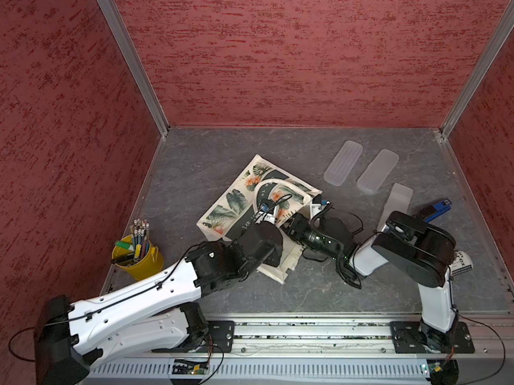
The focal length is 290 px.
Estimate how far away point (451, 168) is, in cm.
114.5
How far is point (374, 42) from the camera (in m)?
0.96
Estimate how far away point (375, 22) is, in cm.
91.0
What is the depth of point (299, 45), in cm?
96.3
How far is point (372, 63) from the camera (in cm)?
102.5
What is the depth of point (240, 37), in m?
0.95
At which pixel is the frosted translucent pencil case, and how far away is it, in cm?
(374, 176), 107.6 cm
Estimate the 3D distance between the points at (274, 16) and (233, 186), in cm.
53.1
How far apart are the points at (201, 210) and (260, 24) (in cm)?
63.1
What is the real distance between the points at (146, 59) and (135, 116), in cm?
20.3
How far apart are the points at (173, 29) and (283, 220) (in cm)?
69.1
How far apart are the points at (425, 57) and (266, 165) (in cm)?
65.4
